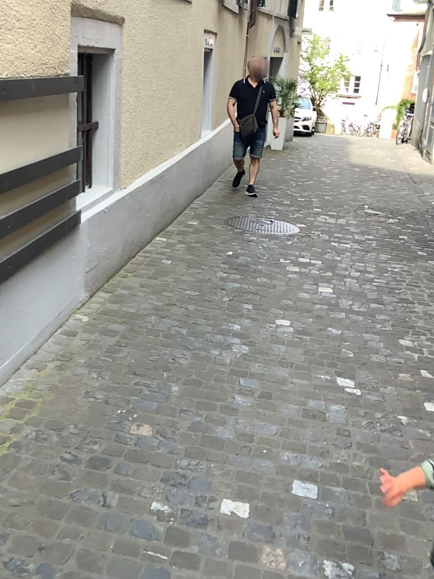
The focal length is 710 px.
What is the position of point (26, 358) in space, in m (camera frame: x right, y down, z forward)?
(-0.88, 0.32, 3.29)

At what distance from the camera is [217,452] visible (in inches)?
109

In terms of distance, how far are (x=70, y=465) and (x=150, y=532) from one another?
1.42 ft

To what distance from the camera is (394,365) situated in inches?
150

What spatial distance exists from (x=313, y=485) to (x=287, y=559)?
1.40 ft

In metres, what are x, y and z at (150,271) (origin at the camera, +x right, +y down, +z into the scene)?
(-0.46, -0.12, 4.90)

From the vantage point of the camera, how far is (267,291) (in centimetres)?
479

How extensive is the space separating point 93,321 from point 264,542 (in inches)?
74.0

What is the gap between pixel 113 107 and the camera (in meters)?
4.55

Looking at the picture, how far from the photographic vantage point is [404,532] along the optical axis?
2460 millimetres

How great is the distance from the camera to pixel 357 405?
3.30 m

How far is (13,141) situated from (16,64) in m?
0.32

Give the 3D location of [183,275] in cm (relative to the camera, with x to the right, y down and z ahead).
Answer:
(-23, -10, 494)

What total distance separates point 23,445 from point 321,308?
241 cm

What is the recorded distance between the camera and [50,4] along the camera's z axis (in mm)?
3123

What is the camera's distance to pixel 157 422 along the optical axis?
2.94 m

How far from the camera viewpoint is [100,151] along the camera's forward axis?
4426 mm

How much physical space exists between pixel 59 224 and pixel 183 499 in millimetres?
1700
